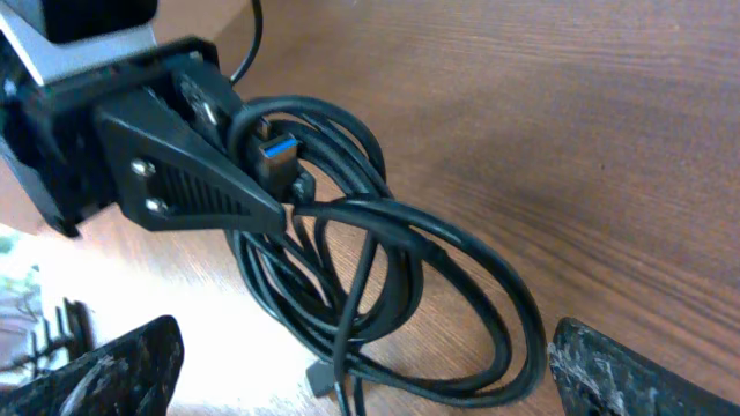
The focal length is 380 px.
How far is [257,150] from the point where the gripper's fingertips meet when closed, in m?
0.081

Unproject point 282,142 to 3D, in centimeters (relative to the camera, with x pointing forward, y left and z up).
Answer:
(13.6, 3.1, 2.3)

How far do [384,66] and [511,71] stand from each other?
155 mm

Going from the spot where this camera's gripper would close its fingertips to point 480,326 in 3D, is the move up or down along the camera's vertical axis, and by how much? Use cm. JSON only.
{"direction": "down", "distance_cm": 4.0}

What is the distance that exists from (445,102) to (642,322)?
235 mm

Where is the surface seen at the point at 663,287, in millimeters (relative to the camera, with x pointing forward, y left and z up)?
(197, -157, -43)

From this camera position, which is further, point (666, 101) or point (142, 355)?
point (666, 101)

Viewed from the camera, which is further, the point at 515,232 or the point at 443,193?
the point at 443,193

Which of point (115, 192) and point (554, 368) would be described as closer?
point (554, 368)

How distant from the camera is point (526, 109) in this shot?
30.2 centimetres

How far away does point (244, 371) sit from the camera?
0.302 metres

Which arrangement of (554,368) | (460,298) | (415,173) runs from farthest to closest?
(415,173) > (460,298) > (554,368)

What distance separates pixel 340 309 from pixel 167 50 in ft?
0.480

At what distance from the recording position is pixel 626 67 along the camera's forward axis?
278mm

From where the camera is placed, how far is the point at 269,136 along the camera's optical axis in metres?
0.139

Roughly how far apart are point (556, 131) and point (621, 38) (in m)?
0.098

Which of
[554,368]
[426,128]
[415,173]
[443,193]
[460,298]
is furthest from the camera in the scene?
[426,128]

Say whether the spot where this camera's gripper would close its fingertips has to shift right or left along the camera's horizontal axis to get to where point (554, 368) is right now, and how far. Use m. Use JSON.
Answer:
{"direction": "right", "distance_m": 0.048}

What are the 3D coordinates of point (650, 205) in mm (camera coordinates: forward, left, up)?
(221, -168, 1)

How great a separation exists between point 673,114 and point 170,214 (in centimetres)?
30.4

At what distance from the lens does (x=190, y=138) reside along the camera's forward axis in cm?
14.5

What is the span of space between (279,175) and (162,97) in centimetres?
6.8

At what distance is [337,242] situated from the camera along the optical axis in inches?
12.85

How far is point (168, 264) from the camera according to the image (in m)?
0.436

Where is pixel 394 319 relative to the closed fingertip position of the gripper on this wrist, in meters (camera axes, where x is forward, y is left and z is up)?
(0.056, -0.011, -0.011)

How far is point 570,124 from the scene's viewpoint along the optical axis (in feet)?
0.904

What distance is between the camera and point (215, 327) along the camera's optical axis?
345 mm
